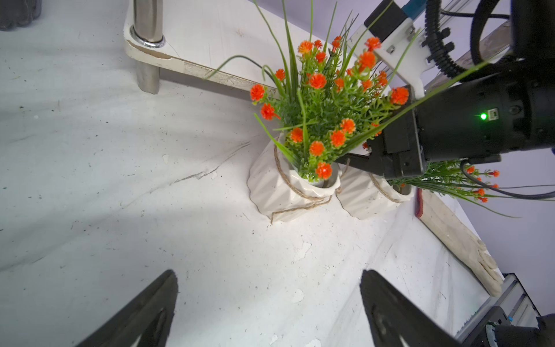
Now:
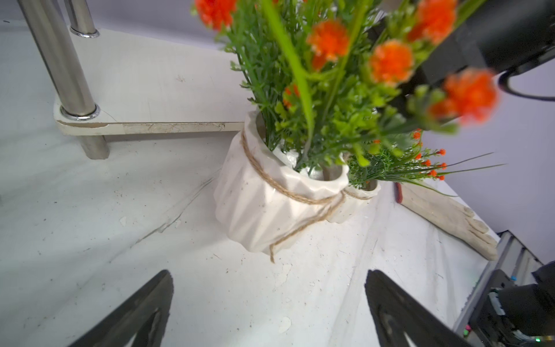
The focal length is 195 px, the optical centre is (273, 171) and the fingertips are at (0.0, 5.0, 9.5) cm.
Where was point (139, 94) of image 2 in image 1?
[201, 37]
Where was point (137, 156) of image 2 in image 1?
[184, 100]
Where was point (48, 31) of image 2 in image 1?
out of view
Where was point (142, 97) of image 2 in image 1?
[203, 40]
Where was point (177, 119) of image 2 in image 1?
[234, 72]
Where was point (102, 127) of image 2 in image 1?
[165, 59]
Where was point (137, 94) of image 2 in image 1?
[199, 36]
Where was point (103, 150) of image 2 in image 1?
[155, 84]
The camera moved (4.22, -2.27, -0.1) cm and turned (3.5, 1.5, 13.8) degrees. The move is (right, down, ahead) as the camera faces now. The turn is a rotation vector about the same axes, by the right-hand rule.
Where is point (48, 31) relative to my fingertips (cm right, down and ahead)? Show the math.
In image 1: out of view, so can't triangulate
Depth ≈ 14.4 cm
Right of the camera ≈ -16.7 cm
Down from the camera ≈ -9.7 cm
Offset = (right, down, depth) − fingertips = (-16.7, -9.7, 14.4) − (0.0, 5.0, 9.5) = (-16.7, -14.7, 4.9) cm
Is that point where the fingertips would close? no
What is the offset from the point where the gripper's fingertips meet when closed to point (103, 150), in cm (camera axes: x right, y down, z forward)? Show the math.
In image 1: (155, 84)
Lens distortion: small, but non-square pixels can throw off triangulation
Depth ≈ 23.9 cm
Right of the camera ≈ -20.9 cm
Down from the camera ≈ -2.4 cm
Offset = (right, down, depth) − fingertips = (-20.9, -2.4, 23.9) − (0.0, 5.0, 9.5) = (-20.9, -7.4, 14.4) cm
Is that point where the fingertips would close? no
